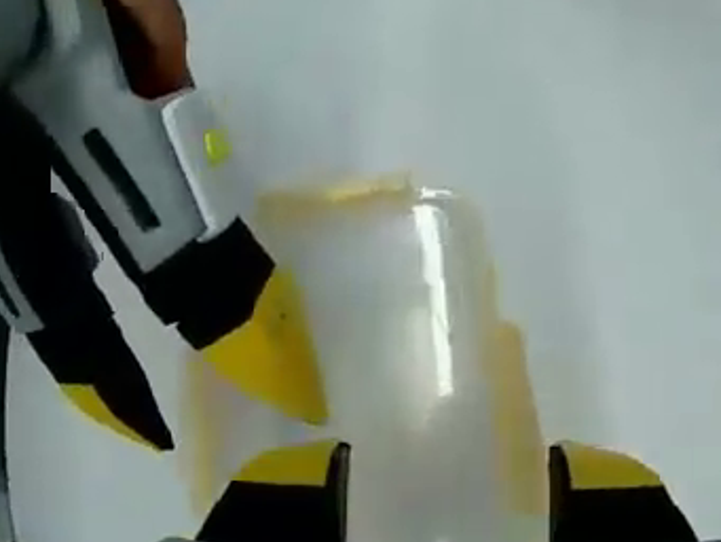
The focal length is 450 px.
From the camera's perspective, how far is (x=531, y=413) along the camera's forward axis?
0.630 feet

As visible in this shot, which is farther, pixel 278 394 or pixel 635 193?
pixel 635 193

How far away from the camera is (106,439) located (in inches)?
9.51

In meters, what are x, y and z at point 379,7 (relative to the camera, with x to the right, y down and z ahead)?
(0.008, -0.207, 0.310)

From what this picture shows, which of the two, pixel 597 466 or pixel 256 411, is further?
pixel 256 411

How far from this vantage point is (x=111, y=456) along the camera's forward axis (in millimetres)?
237

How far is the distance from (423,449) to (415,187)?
0.139 metres

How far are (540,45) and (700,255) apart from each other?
17.8cm

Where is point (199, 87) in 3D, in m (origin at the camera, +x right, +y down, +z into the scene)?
(-0.135, -0.143, 0.324)

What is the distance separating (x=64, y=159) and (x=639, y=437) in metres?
0.240

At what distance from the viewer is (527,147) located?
238mm

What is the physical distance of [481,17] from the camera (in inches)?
11.14

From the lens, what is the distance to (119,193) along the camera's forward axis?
3.16 inches

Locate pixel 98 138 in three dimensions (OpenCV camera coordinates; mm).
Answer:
(-54, -25, 76)

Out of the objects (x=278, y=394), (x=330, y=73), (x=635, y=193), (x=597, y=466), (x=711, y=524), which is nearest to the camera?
(x=597, y=466)

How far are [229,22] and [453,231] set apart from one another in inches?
11.50

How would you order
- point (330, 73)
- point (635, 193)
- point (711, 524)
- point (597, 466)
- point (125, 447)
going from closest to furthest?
1. point (597, 466)
2. point (711, 524)
3. point (635, 193)
4. point (125, 447)
5. point (330, 73)

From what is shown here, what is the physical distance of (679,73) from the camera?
9.10 inches

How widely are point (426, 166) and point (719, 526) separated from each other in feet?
0.853

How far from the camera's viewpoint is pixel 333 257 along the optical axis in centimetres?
24.4

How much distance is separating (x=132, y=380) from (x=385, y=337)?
0.410 ft

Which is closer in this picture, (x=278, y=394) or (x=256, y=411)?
(x=278, y=394)

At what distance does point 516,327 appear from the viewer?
207 mm
